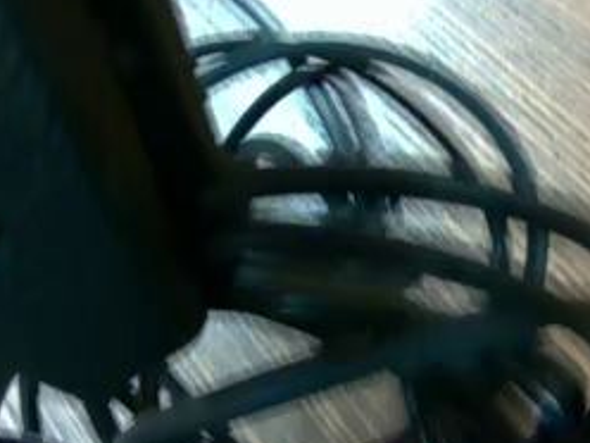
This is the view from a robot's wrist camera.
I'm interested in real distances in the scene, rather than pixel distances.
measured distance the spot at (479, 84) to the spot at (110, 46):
0.172 m
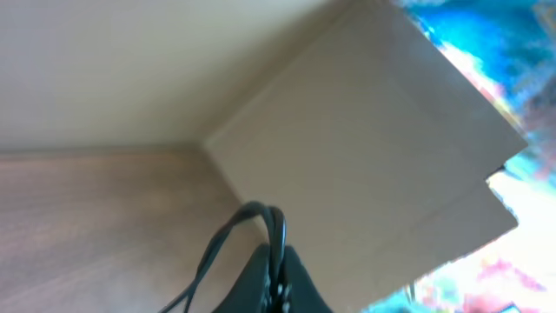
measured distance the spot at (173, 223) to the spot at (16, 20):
0.506 m
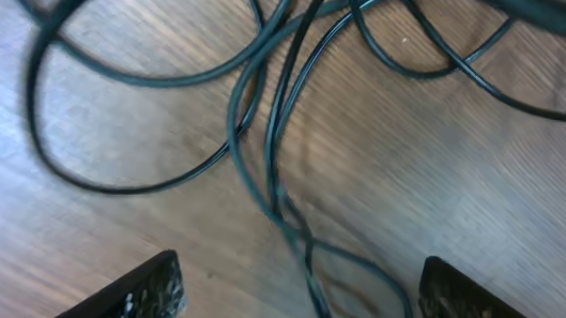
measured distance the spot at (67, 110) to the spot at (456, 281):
0.167 m
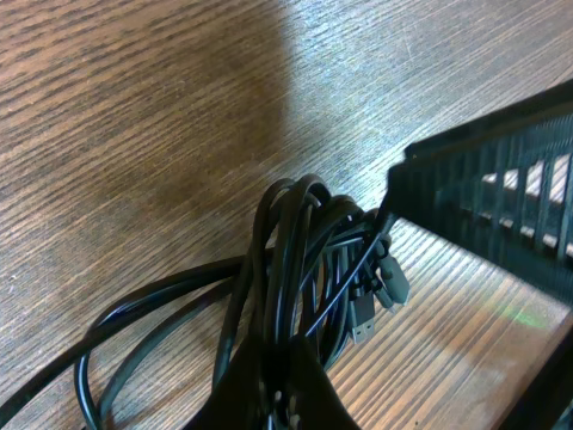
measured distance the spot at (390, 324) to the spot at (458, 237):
0.121 m
